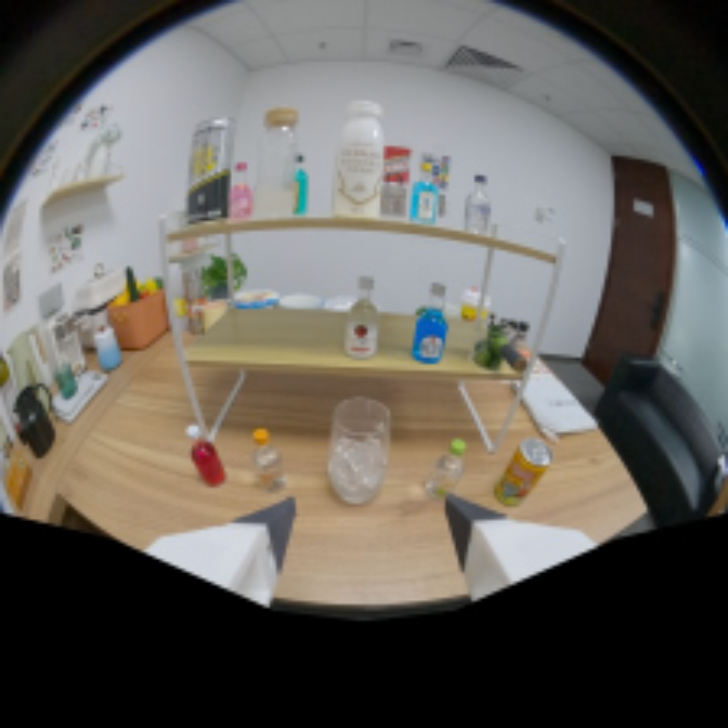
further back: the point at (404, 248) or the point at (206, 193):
The point at (404, 248).
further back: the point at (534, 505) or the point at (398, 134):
The point at (398, 134).
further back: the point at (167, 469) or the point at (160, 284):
The point at (160, 284).
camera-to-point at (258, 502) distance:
33.0 centimetres.
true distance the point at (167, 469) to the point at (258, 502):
16.7 centimetres.
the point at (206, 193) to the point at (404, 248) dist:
193.2 centimetres.
